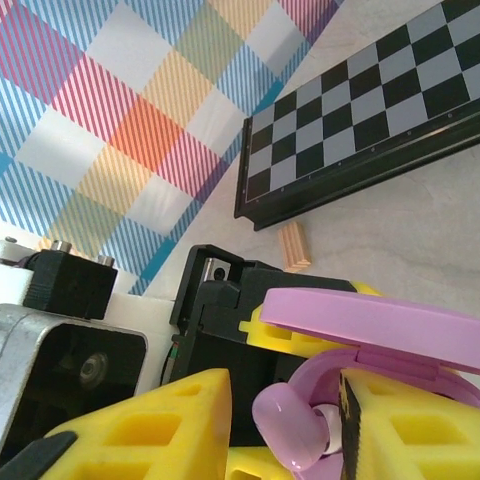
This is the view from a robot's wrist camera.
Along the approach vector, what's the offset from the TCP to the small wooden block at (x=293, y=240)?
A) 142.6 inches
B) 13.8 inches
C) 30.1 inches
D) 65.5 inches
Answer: B)
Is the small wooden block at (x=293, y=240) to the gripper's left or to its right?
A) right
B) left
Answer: A)
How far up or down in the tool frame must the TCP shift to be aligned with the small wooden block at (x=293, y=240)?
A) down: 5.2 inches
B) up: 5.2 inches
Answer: A)
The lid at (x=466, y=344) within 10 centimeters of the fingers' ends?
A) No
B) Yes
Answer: B)
